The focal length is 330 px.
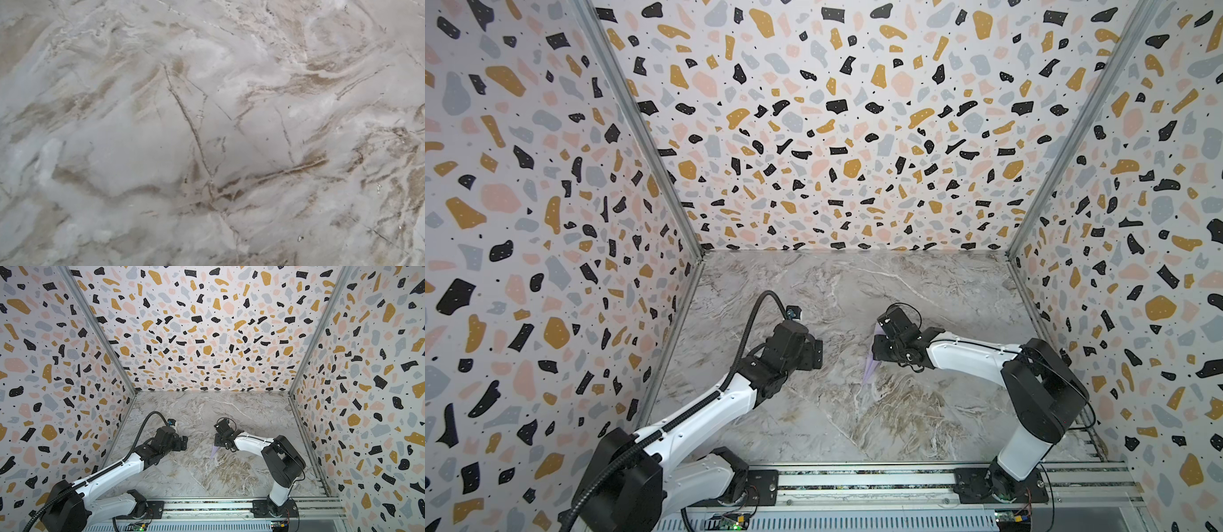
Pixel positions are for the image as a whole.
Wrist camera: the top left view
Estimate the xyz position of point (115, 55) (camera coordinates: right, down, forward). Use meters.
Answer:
(-0.068, -0.054, 0.279)

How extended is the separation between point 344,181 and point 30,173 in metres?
0.208

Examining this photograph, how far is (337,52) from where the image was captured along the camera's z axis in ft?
0.828

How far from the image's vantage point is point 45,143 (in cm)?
26.1

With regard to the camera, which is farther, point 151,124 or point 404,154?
point 151,124

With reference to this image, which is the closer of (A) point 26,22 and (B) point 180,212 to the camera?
(B) point 180,212

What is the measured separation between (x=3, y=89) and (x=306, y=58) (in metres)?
0.218

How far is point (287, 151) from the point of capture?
0.756 feet

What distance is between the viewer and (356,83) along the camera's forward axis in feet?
0.788

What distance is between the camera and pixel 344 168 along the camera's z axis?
0.219 m

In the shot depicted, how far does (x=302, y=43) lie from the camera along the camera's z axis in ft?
0.853

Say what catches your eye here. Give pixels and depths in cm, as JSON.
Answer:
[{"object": "marble table", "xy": [191, 38], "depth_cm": 27.6}]

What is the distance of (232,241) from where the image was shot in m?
0.216

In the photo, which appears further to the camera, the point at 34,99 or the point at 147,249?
the point at 34,99

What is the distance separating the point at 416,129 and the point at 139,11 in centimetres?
23.3

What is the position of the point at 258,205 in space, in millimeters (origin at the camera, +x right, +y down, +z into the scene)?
(32, 46, 221)

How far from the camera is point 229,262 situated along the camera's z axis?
0.212 metres

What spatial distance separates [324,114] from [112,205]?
15.5 centimetres
